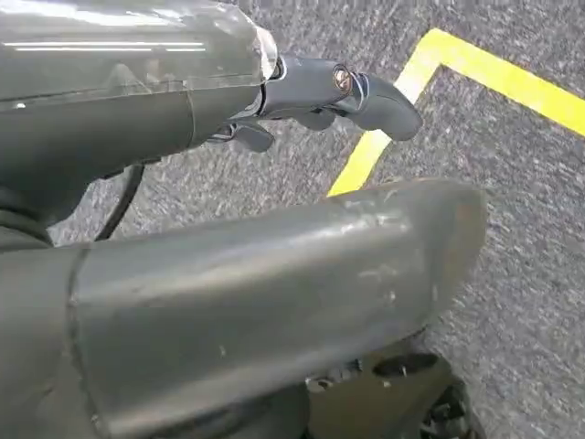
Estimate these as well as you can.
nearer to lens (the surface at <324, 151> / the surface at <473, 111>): surface at <473, 111>
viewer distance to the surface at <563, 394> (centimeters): 31
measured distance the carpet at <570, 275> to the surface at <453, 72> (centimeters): 20
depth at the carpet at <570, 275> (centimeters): 31
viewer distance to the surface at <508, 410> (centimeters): 33
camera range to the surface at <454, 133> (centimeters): 33
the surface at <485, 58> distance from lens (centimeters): 32
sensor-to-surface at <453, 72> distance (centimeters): 33
